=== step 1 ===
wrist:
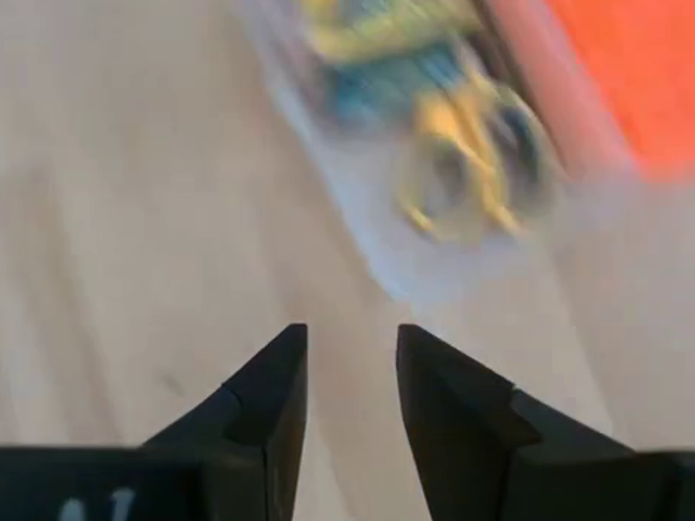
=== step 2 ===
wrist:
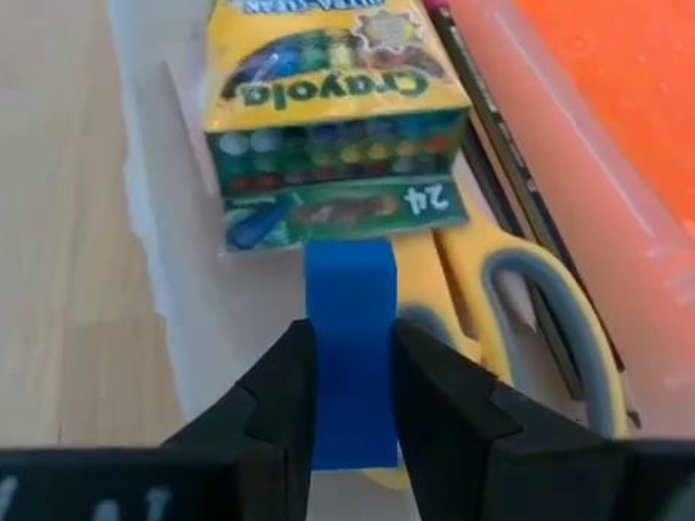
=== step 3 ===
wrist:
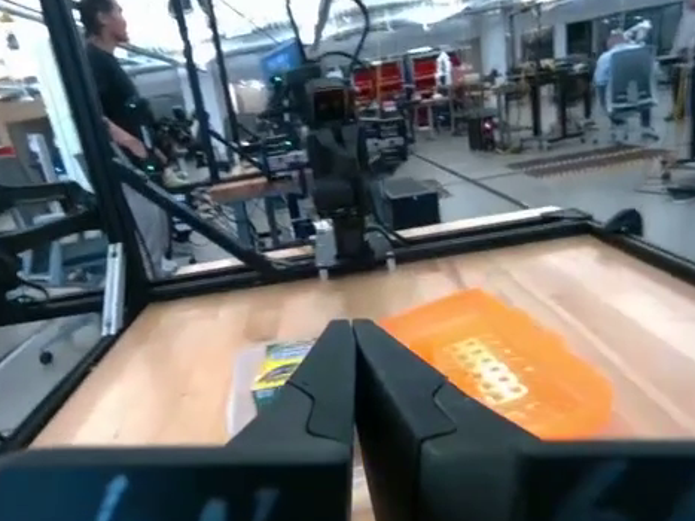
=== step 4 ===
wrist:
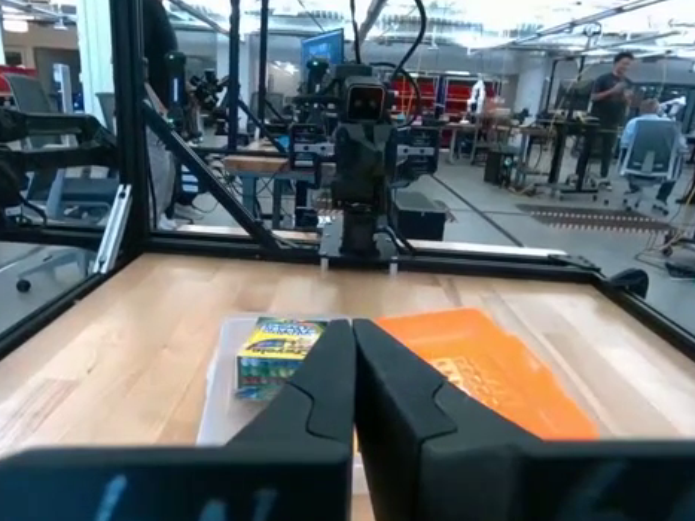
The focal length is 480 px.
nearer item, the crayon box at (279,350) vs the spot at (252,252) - the crayon box at (279,350)
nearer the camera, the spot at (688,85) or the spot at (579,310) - the spot at (579,310)
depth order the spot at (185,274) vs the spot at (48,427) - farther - the spot at (185,274)
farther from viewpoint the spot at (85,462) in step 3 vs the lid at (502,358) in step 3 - the lid at (502,358) in step 3
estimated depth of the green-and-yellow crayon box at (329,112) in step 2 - 12.9 centimeters
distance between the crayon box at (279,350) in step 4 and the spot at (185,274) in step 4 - 34.1 centimeters
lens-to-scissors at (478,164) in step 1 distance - 25.2 centimeters
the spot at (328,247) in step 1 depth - 25.2 centimeters
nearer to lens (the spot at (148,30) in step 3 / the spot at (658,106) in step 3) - the spot at (148,30) in step 3
